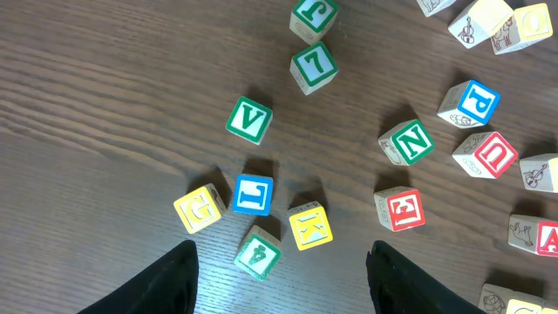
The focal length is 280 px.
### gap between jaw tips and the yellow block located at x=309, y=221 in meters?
0.142 m

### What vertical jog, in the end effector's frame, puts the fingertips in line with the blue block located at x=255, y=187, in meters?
down: 0.052 m

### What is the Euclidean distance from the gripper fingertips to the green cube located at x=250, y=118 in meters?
0.154 m

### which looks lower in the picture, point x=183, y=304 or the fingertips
point x=183, y=304

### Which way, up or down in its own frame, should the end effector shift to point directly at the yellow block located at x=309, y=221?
down

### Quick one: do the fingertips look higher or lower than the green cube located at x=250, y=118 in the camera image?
lower

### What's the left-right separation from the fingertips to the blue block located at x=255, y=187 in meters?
left: 0.021 m

